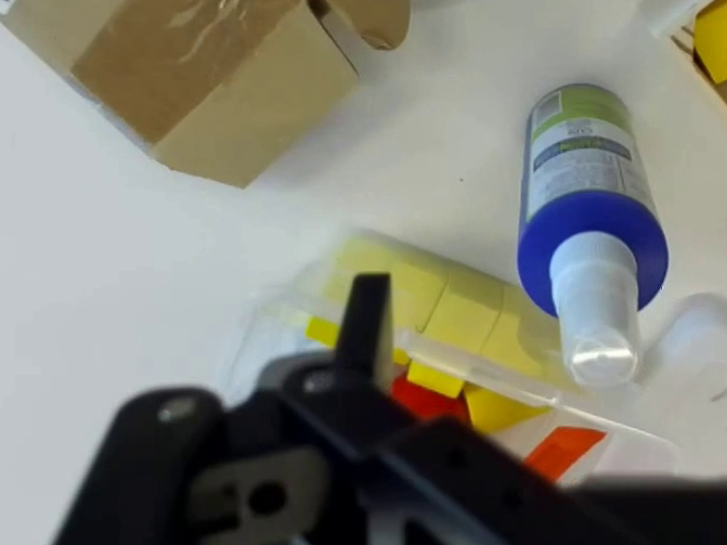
Question: the pale translucent cap, width
[cm]
Answer: 2.4 cm.

Question: Can you tell how far the pale translucent cap is from the camera? [cm]
Answer: 24.8 cm.

